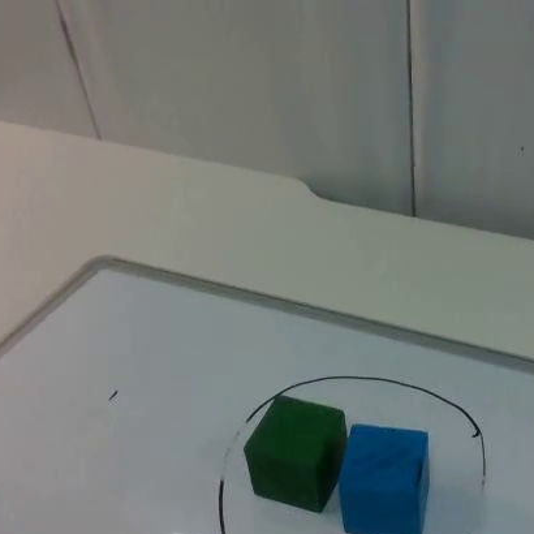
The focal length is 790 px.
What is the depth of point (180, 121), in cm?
87.5
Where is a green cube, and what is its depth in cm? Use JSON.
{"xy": [293, 449], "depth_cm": 49.0}
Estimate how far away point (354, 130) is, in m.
0.791
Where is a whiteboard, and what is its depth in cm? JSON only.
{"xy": [106, 429], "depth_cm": 58.2}
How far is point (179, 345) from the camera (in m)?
0.648
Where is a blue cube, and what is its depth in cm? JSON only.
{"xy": [383, 478], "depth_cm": 46.4}
